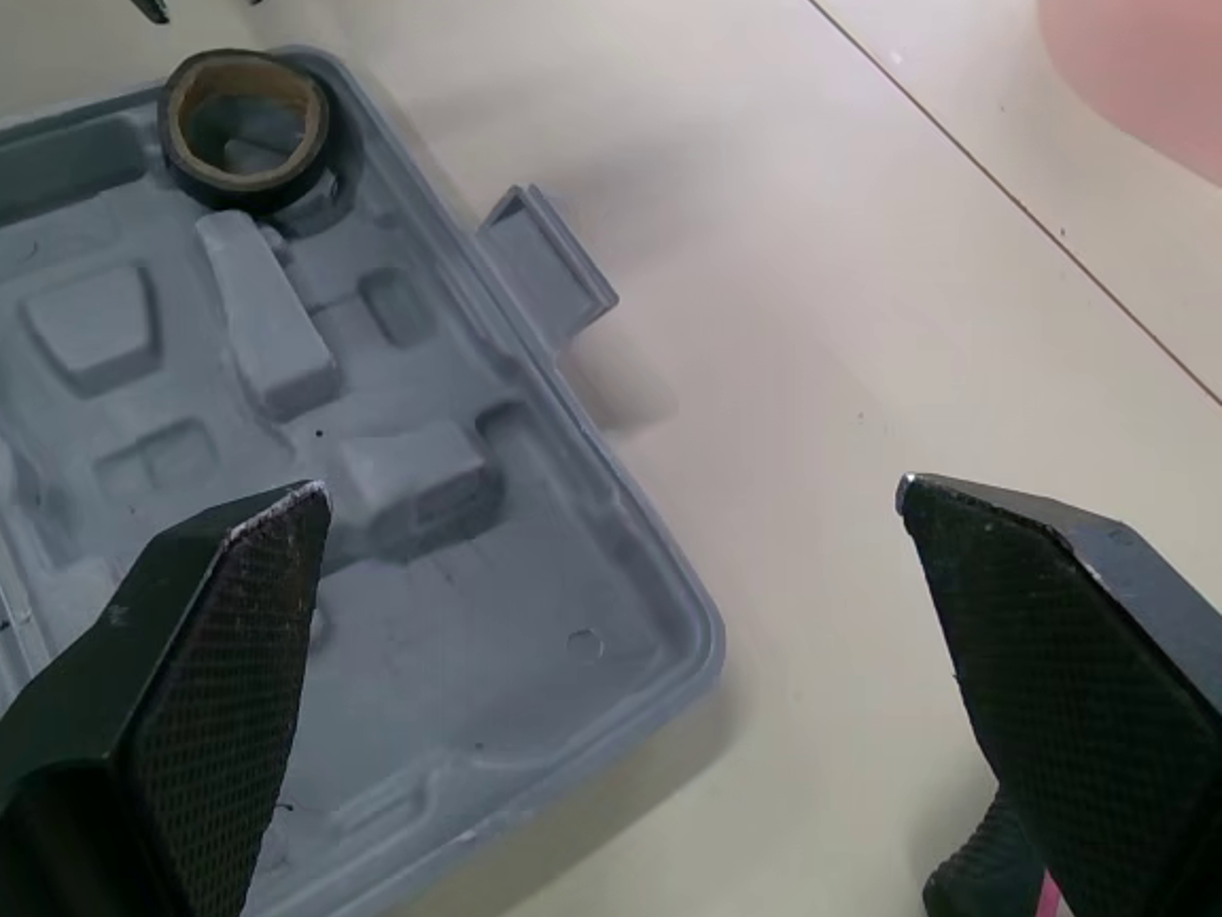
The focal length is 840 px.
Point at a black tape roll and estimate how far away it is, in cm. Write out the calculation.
Pixel: (230, 71)
Endpoints: (157, 120), (326, 141)
Apparent size = sqrt((326 - 157)^2 + (141 - 120)^2) = 170 px
True size: about 4.2 cm
Depth = focal length * true size / apparent size = 840 * 4.2 / 170 = 20.8 cm
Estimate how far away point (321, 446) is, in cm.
19.1
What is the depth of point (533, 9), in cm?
28.0
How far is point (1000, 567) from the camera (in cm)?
8.1
